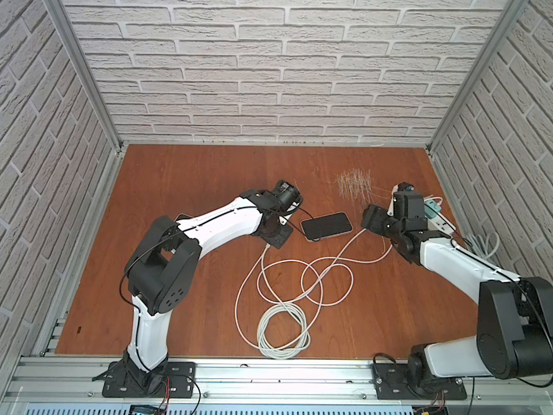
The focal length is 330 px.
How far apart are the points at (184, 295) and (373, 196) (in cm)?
75.2
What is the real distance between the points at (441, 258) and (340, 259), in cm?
37.1
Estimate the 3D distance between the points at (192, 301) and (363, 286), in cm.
46.1
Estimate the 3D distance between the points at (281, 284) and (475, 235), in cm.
63.3
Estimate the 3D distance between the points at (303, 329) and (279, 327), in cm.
6.2
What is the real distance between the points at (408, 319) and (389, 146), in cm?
64.2
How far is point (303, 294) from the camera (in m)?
0.879
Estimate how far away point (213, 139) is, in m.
1.262
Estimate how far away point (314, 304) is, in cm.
85.8
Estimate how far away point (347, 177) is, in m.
1.141
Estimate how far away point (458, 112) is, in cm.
111.0
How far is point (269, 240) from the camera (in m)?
0.833
